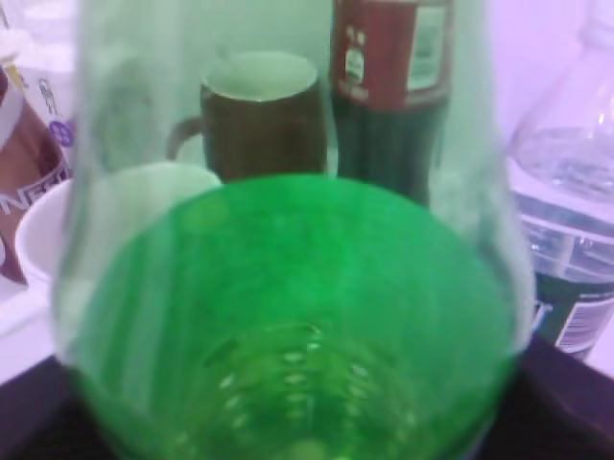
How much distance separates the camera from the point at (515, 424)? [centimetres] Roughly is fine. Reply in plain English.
The point at (515, 424) appears at a camera distance of 6 cm.
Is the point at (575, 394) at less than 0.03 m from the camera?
nope
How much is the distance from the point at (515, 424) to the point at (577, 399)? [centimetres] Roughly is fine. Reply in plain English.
The distance from the point at (515, 424) to the point at (577, 399) is 1 cm.
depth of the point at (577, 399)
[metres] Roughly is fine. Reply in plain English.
Along the camera's viewing axis, the point at (577, 399) is 0.06 m out.
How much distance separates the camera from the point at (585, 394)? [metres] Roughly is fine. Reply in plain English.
The camera is separated from the point at (585, 394) by 0.06 m.
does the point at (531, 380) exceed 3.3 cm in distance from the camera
yep
